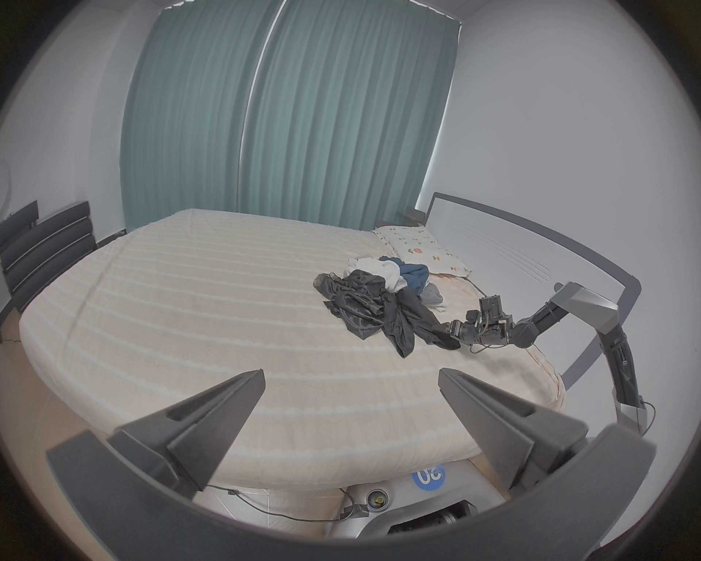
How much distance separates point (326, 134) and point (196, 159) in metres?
1.248

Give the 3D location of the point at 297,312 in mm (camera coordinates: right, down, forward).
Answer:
(-149, 94, 532)

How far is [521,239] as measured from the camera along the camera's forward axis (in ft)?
2.187

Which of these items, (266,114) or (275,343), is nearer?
(275,343)

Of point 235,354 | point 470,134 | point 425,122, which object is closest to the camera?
point 235,354

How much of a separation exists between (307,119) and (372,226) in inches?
46.39

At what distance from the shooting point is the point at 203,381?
0.286 metres

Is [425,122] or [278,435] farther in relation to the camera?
[425,122]

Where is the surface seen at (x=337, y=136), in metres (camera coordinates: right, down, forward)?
(-0.098, -1.236, 1.387)

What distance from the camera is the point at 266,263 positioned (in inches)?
28.86

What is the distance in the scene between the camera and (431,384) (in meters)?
0.399

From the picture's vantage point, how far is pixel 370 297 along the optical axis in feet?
1.873

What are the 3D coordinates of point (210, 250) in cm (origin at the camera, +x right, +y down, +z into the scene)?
(-61.5, -13.1, 72.0)

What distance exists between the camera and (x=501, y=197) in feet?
2.597

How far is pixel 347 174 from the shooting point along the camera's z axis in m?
1.566

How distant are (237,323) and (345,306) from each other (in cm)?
30.1

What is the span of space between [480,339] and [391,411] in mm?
288

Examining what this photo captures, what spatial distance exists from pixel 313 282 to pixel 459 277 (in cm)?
84.8

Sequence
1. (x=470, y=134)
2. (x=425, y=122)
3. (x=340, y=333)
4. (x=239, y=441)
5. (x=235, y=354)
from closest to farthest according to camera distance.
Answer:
(x=239, y=441) < (x=235, y=354) < (x=340, y=333) < (x=470, y=134) < (x=425, y=122)

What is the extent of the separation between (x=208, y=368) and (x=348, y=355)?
31.5 centimetres

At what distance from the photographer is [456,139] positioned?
3.784 feet

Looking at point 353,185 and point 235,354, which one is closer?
point 235,354

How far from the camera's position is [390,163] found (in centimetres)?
157.6
